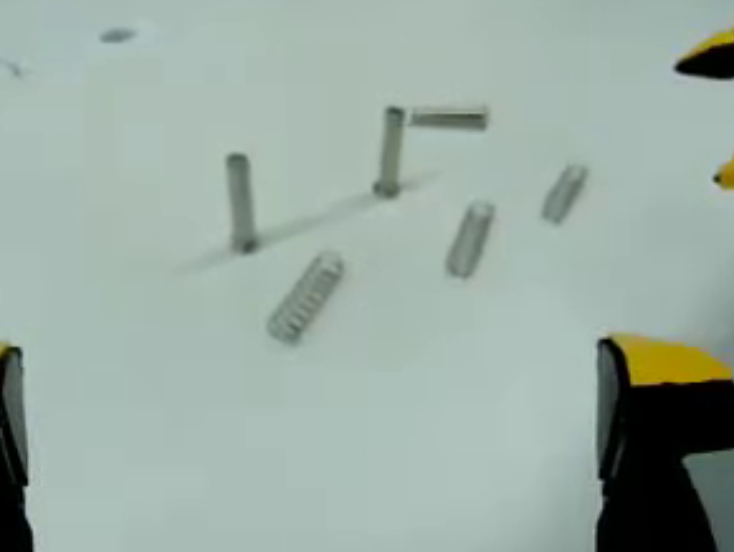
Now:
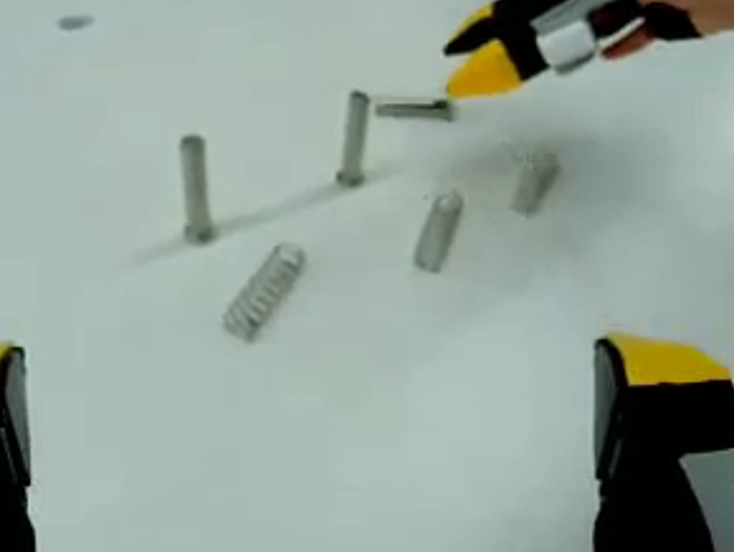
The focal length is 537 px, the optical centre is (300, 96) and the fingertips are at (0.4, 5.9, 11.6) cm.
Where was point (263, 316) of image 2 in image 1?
[305, 322]
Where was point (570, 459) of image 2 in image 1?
[579, 460]
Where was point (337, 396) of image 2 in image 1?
[372, 397]
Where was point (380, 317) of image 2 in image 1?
[414, 322]
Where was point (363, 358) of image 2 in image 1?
[397, 361]
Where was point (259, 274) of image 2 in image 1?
[301, 283]
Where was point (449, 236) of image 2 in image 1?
[480, 243]
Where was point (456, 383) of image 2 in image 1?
[483, 384]
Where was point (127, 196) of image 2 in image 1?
[169, 210]
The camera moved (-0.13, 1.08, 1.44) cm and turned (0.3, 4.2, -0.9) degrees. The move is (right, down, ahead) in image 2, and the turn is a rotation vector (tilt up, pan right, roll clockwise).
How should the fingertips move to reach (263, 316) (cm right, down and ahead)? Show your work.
Same point in image 1: (305, 322)
Lens distortion: too large to triangulate
Depth by eye ≈ 22.2 cm
Right of the camera ≈ -1.6 cm
Down from the camera ≈ 9.7 cm
Offset = (right, down, depth) - fingertips = (-1.6, 9.7, 22.2) - (0.4, 5.9, 11.6) = (-2.0, 3.8, 10.6) cm
Between the fingers? no
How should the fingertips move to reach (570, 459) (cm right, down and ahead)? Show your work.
Same point in image 1: (579, 460)
Lens distortion: too large to triangulate
Depth by eye ≈ 15.7 cm
Right of the camera ≈ 10.7 cm
Down from the camera ≈ 14.5 cm
Offset = (right, down, depth) - fingertips = (10.7, 14.5, 15.7) - (0.4, 5.9, 11.6) = (10.3, 8.6, 4.1) cm
Between the fingers? no
